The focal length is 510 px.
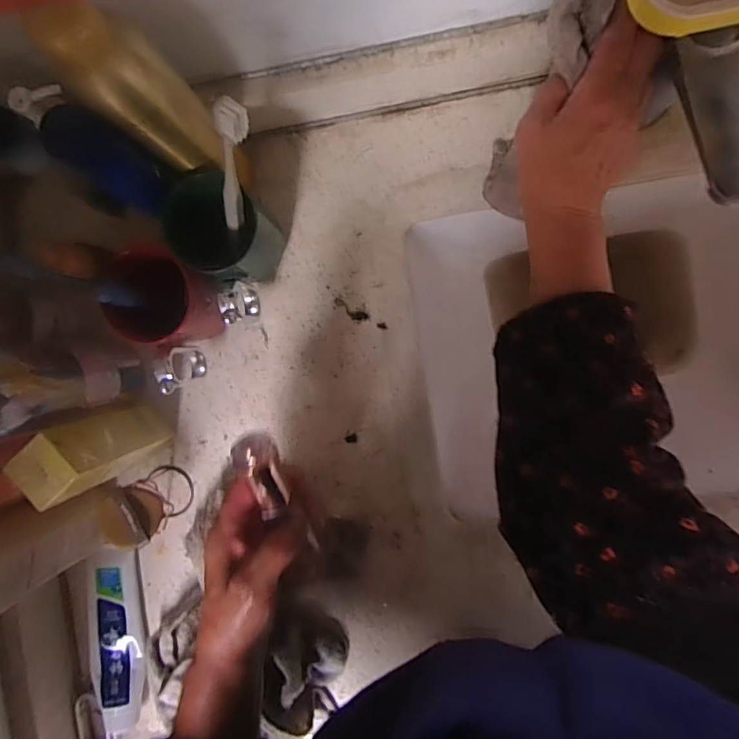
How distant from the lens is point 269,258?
0.450 m

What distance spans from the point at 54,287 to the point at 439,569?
16.77 inches

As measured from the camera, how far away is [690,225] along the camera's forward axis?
570 mm

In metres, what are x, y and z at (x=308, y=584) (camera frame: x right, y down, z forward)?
(-0.057, 0.202, 0.484)

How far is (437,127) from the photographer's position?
456 mm

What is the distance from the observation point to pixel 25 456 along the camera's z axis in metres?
0.343

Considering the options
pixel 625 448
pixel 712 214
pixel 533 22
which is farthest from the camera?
pixel 712 214

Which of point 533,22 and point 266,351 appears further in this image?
point 266,351

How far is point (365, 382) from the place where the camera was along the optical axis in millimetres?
474

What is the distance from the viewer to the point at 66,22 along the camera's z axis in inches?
9.39

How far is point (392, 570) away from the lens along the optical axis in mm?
478

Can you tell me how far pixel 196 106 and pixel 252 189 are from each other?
0.415ft

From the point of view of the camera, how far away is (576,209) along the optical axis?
1.159 feet

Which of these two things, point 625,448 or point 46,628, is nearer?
point 625,448

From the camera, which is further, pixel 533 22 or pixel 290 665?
pixel 290 665

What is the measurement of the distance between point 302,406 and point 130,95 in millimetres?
279

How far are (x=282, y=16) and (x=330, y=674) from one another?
553mm

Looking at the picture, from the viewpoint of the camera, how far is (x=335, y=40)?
0.387m

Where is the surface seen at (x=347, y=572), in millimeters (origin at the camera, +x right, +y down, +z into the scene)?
(-21, 190, 481)

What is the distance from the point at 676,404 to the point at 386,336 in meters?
0.325

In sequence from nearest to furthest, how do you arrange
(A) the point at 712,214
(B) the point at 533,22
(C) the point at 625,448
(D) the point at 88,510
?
(C) the point at 625,448
(B) the point at 533,22
(D) the point at 88,510
(A) the point at 712,214

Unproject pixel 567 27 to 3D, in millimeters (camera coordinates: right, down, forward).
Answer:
(135, -233, 347)

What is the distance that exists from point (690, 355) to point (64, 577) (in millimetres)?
700
